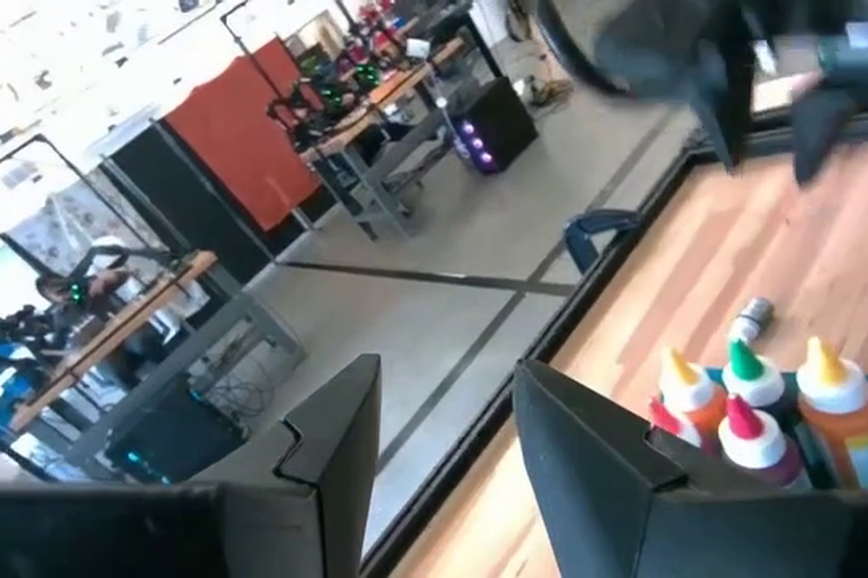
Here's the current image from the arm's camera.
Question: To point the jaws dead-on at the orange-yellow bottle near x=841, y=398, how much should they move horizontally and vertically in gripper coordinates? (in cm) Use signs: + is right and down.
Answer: [20.4, 8.2]

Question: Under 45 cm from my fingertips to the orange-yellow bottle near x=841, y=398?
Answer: yes

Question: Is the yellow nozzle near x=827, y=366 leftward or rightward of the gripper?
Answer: right

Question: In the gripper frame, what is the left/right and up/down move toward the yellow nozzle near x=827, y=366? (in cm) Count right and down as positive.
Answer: [20.3, 7.0]

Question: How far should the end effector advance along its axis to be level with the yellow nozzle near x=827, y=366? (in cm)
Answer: 13.9

